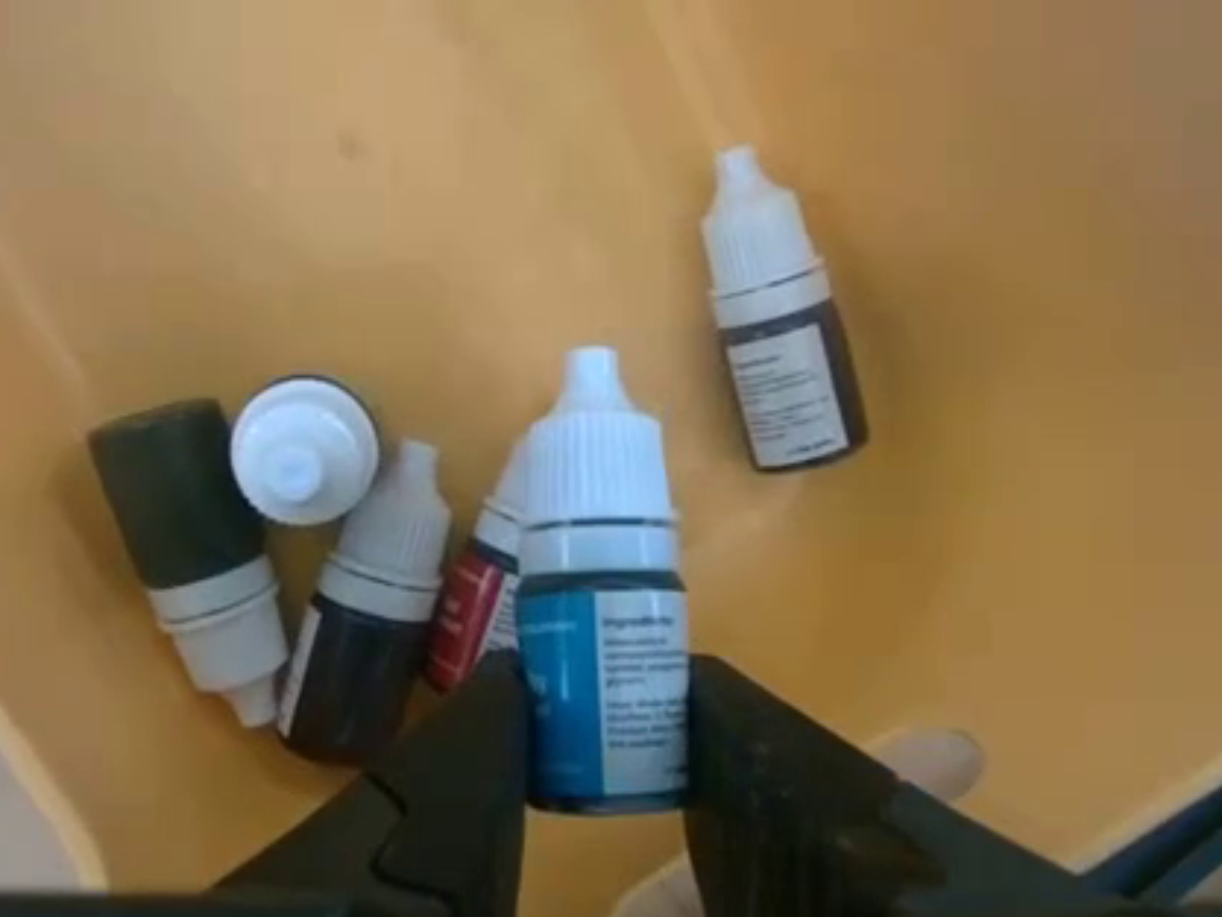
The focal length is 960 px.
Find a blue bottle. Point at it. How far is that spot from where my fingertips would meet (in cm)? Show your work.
Where the fingertips would meet: at (616, 690), depth ≈ 10.9 cm
Blue bottle: at (599, 546), depth ≈ 9.5 cm
Forward = object depth − fingertip depth = 9.5 − 10.9 = -1.4 cm
Right of the fingertips ≈ -0.3 cm
Down from the fingertips ≈ -1.7 cm
Straight-line distance = √(forward² + right² + down²) = √((-1.4)² + (-0.3)² + (-1.7)²) = 2.2 cm
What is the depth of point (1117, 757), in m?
0.101
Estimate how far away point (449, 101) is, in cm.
14.1
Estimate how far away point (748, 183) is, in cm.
14.3
